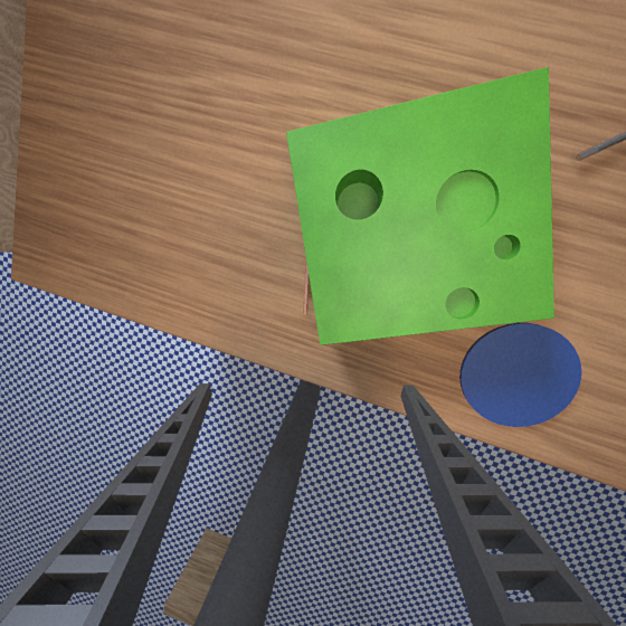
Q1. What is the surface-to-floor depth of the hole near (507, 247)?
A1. 0.9 centimetres

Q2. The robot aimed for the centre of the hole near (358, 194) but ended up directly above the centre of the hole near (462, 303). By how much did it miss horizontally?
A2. 9.9 centimetres

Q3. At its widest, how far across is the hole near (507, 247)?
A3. 1.5 centimetres

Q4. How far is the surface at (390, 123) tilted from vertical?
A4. 90 degrees

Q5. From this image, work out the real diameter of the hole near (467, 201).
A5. 3.7 centimetres

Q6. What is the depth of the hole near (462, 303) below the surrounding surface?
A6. 0.7 centimetres

